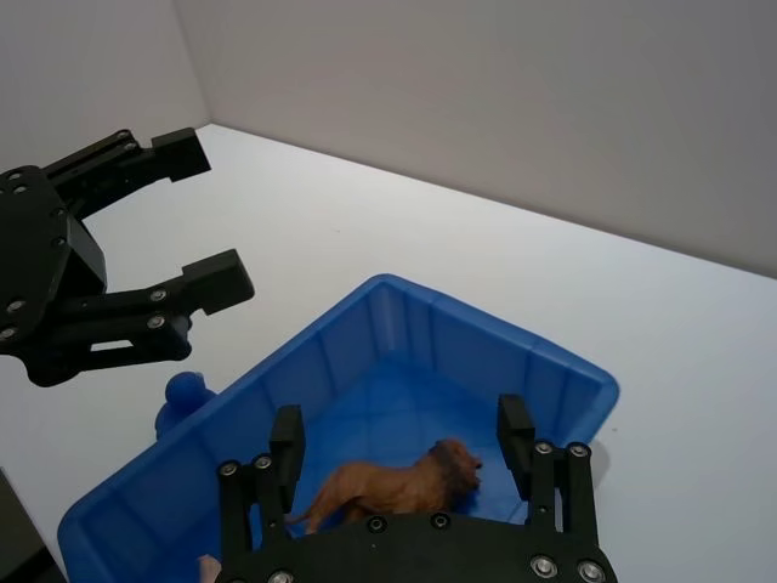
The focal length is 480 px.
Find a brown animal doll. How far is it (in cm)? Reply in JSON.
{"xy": [362, 488], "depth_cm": 27.1}
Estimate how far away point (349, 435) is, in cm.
32.7
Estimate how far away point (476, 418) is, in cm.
32.8
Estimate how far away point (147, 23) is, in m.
0.709
